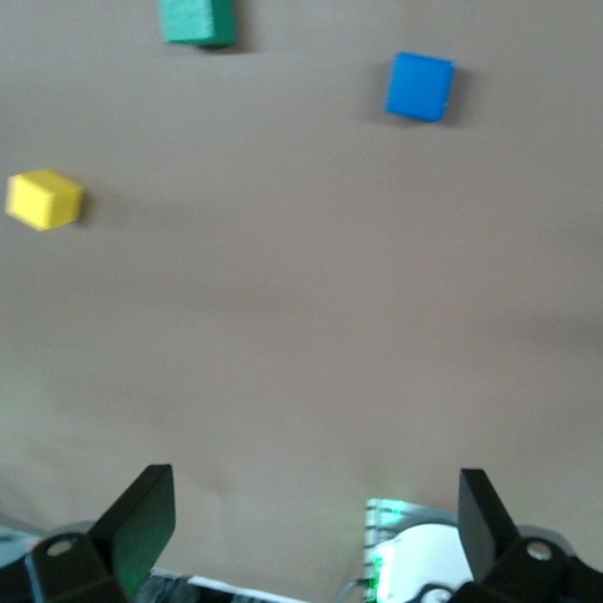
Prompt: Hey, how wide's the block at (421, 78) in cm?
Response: 5.1

